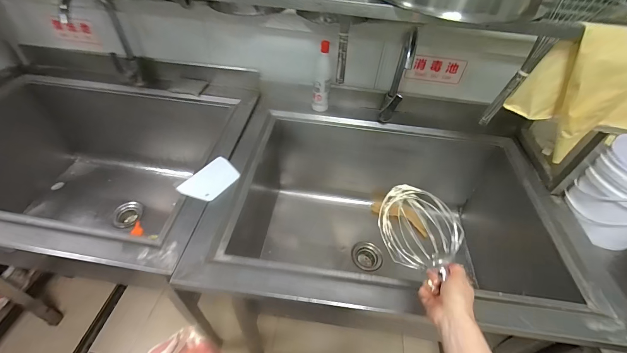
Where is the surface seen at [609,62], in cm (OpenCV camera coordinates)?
(55.1, -21.2, 54.8)

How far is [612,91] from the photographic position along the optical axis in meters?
0.57

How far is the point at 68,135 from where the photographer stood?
1259 millimetres

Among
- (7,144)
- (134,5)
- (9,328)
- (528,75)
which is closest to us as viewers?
(528,75)

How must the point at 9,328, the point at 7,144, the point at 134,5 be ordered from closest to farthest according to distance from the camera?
the point at 134,5 < the point at 7,144 < the point at 9,328

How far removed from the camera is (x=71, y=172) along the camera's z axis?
1.27 metres

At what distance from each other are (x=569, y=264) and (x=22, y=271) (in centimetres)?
184.6

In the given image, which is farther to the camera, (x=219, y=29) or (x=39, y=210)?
(x=39, y=210)

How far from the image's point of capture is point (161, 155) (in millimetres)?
1411

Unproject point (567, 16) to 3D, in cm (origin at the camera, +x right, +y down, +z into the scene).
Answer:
(53.2, -33.4, 61.4)

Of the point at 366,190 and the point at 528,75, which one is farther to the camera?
the point at 366,190

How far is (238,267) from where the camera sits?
0.63 meters

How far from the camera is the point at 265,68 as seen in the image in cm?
108.1

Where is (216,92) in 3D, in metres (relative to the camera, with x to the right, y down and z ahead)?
(-0.365, -0.317, 1.107)

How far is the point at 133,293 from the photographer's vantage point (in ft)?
4.69

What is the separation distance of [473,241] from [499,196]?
0.22 m

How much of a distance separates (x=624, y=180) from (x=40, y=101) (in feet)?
6.07

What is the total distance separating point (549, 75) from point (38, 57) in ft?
5.58

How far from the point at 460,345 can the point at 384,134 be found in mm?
878

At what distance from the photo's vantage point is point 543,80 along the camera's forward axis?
0.64 m

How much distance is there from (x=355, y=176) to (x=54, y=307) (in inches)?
57.42

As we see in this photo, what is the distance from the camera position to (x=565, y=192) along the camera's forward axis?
0.81 m

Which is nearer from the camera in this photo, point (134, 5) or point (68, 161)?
point (134, 5)
